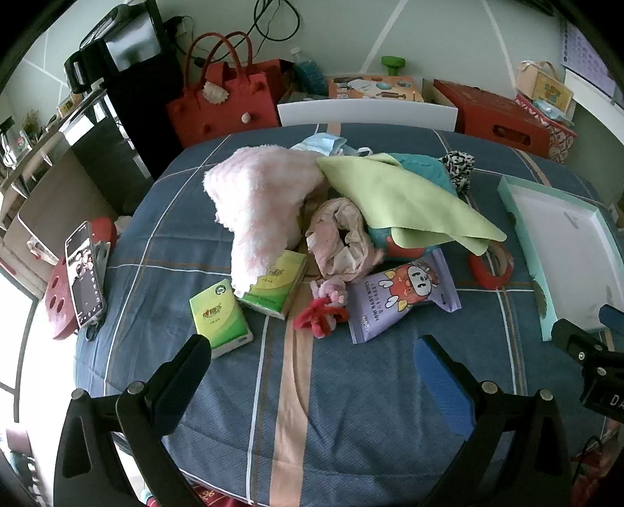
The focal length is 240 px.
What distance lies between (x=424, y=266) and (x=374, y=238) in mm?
50

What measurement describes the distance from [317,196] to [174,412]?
0.700 ft

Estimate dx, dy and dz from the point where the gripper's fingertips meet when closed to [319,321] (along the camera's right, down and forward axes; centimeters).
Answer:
(0.7, 0.6, 5.5)

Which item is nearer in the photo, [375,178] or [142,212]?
[375,178]

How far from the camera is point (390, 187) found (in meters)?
0.160

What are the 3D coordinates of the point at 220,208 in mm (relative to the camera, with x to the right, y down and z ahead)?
(-92, -62, 229)

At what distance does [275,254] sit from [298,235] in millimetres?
81

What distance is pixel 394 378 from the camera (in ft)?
0.561

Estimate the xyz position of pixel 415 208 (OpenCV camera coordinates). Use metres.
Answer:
(0.073, -0.042, 0.152)

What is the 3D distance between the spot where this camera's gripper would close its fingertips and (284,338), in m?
0.082

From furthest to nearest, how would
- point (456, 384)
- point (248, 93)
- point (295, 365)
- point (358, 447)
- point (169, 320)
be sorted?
point (248, 93) > point (169, 320) > point (295, 365) > point (358, 447) > point (456, 384)

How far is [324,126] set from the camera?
411 mm

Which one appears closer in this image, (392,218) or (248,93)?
(392,218)

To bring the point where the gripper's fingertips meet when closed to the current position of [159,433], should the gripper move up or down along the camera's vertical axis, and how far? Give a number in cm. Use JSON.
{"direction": "down", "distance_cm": 1.8}

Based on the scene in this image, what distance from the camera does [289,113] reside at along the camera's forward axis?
450 mm

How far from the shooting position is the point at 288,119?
463 millimetres

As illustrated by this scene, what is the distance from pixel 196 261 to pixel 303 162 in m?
0.169

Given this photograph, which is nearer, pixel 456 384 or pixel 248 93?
pixel 456 384

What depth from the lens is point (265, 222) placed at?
0.166 metres

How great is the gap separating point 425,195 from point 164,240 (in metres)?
0.315

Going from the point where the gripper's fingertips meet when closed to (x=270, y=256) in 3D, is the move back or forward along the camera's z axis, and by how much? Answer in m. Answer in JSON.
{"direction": "forward", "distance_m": 0.038}

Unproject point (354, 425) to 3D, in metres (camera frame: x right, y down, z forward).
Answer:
(0.034, 0.121, 0.155)

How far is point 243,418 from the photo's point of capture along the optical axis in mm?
168

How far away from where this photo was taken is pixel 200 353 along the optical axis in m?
0.089

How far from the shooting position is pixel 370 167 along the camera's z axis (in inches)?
6.63

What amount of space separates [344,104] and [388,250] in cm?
39.0

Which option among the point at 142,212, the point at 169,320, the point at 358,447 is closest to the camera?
the point at 358,447
